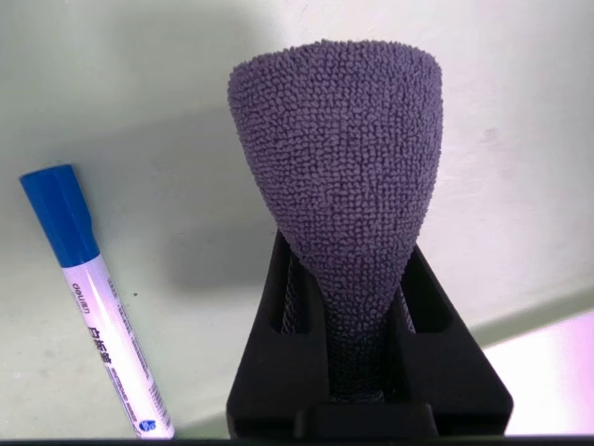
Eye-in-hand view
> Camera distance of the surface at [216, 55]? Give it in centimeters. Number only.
16.1
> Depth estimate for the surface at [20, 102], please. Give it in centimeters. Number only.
15.4
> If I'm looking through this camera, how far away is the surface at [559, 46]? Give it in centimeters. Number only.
18.6
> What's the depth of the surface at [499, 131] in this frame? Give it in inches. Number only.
7.6
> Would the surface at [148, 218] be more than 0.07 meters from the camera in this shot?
yes
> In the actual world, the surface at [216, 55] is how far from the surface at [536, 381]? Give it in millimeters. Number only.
267
